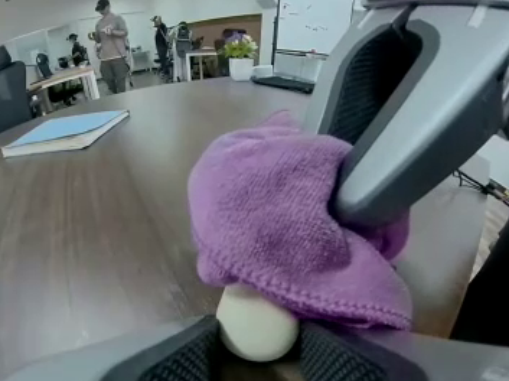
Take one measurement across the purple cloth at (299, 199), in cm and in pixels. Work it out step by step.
Real span ≈ 6.9 cm
Edge pixels: (299, 132), (299, 316)
Apparent span = 316 − 132 = 184 px
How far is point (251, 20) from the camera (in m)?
3.002
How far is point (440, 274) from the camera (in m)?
0.131
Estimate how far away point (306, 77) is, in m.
2.477
